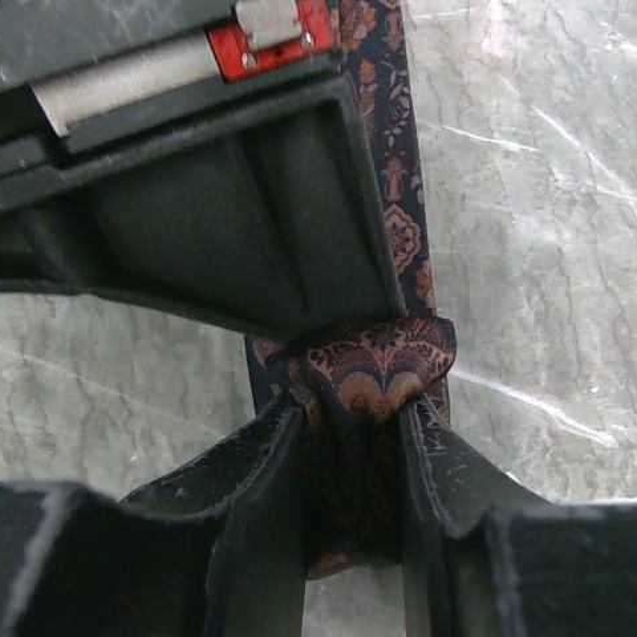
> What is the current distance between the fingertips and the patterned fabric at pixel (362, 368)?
0.024 m
